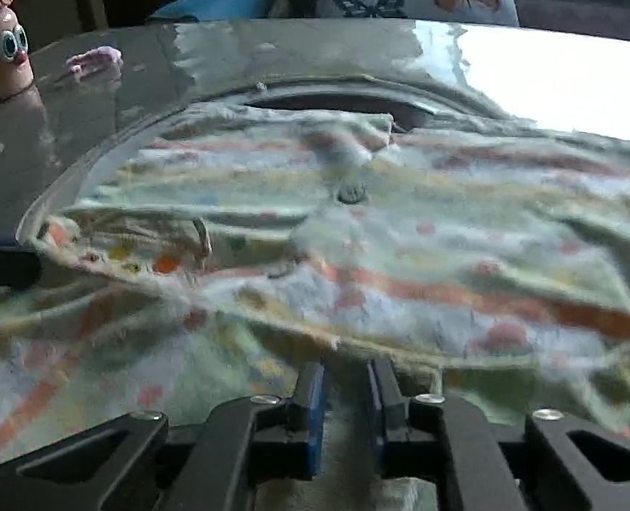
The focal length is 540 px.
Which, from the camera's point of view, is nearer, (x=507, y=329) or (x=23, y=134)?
(x=507, y=329)

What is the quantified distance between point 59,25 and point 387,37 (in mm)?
2789

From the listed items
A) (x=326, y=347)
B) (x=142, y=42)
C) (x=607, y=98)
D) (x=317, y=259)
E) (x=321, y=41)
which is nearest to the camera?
(x=326, y=347)

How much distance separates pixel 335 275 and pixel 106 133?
10.54 inches

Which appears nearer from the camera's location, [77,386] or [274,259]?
[77,386]

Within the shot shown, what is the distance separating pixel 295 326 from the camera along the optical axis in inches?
7.09

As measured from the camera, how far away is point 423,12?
146.1cm

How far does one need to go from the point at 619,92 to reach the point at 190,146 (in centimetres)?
33.2

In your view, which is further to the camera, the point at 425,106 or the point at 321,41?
the point at 321,41

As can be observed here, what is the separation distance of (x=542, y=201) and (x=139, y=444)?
0.230 m

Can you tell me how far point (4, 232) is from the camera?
299 millimetres

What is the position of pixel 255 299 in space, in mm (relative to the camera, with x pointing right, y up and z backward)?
(-24, -17, -212)

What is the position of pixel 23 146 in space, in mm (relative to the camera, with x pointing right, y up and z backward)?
(-251, 92, -411)

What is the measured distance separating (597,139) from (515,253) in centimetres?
12.8

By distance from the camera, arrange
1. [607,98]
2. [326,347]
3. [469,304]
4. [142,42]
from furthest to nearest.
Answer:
1. [142,42]
2. [607,98]
3. [469,304]
4. [326,347]

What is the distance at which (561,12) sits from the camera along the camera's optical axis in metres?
1.538

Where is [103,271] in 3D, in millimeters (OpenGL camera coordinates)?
(-90, -7, -217)

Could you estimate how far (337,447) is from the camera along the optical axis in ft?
0.473

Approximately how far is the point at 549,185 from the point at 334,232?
11.6 cm

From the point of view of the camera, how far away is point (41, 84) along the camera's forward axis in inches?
22.12

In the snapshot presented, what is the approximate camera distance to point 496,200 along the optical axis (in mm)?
263

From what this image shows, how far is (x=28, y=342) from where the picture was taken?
0.641 ft

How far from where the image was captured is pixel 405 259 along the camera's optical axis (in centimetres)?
23.4
